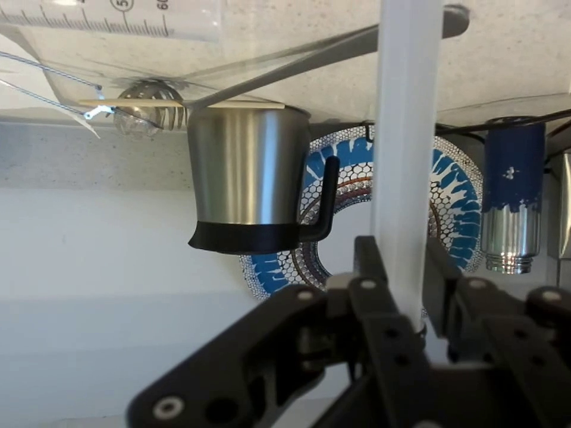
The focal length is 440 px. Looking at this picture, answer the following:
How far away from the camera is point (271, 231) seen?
517mm

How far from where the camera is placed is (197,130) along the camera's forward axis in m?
0.520

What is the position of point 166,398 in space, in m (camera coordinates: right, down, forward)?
(-0.023, 0.035, 0.085)

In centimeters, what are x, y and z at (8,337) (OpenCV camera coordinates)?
(-44.1, 19.8, 73.3)

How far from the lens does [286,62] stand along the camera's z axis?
35.1 cm

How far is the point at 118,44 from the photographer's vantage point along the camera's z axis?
32.9cm

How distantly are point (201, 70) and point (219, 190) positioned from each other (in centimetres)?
15.9

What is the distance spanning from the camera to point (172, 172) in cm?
73.5

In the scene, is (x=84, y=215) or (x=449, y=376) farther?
(x=84, y=215)

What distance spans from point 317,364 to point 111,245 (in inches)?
26.82

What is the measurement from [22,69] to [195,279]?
0.446m

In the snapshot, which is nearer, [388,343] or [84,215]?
[388,343]

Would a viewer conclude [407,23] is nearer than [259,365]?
No

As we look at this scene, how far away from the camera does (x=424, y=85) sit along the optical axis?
6.10 inches

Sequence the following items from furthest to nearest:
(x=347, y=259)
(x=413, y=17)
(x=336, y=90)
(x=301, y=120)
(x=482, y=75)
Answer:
(x=347, y=259) → (x=301, y=120) → (x=336, y=90) → (x=482, y=75) → (x=413, y=17)

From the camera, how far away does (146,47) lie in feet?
1.101

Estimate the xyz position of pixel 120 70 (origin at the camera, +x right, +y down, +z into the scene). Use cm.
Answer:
(-14.4, -12.6, 39.4)

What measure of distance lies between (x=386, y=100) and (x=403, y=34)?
0.023 metres

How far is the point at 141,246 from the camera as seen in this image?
742 mm

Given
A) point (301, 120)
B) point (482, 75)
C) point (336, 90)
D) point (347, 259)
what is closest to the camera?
point (482, 75)

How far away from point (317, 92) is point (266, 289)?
0.385m

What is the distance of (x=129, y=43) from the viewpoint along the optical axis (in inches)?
12.94

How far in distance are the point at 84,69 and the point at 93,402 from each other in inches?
23.24
